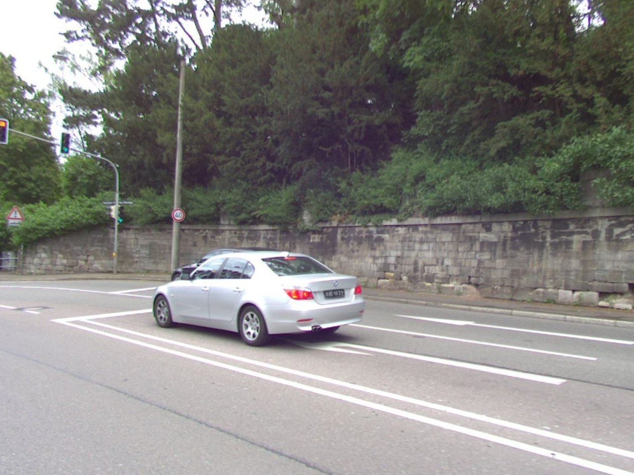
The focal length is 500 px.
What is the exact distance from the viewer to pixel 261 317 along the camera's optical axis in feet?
25.2

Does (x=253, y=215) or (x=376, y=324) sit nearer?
(x=376, y=324)

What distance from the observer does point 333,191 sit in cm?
1903

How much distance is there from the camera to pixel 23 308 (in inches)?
559

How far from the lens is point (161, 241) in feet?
84.3

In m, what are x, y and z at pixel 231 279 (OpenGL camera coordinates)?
(-1.45, -0.70, -8.79)

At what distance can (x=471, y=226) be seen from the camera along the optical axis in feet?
44.1

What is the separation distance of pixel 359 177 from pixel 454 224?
4593 mm

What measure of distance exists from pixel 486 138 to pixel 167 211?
15628 millimetres

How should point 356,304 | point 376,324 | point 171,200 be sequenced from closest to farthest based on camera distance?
point 356,304 < point 376,324 < point 171,200

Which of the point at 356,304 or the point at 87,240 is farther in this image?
the point at 87,240

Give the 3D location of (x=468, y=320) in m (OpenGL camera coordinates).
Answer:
(3.22, -1.71, -10.36)

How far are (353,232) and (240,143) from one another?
755 centimetres

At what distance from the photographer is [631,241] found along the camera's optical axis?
33.9ft

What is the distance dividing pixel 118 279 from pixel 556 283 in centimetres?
1871

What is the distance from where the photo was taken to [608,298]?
35.3ft

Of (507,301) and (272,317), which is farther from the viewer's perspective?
(507,301)

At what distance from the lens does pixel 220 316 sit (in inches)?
330

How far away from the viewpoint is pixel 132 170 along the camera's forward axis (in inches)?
1143

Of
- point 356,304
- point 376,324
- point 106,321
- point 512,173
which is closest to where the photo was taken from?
point 356,304

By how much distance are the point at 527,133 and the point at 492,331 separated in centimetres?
600

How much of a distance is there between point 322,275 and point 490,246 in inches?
273

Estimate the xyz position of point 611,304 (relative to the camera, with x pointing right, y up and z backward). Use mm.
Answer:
(6458, -1425, -10504)
